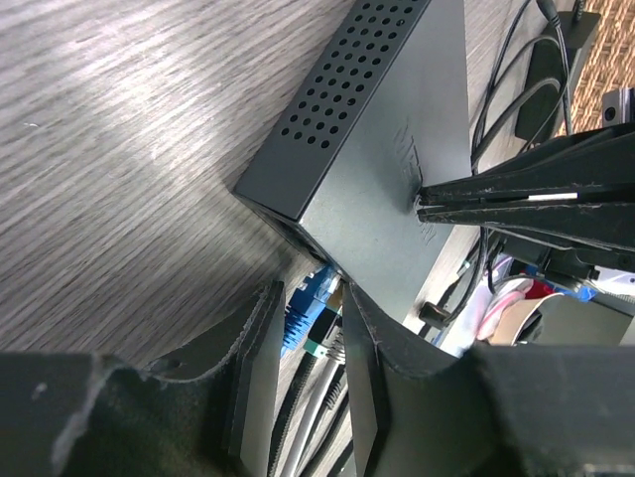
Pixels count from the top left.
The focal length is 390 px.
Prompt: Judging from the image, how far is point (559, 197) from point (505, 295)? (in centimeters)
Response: 89.7 centimeters

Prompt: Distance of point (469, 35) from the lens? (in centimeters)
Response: 21.4 centimeters

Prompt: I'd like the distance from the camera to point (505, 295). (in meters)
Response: 0.946 meters

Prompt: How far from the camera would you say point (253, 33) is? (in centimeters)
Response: 9.9 centimeters

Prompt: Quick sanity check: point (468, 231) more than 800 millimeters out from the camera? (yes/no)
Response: no

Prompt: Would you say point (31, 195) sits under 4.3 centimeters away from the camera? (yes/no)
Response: no

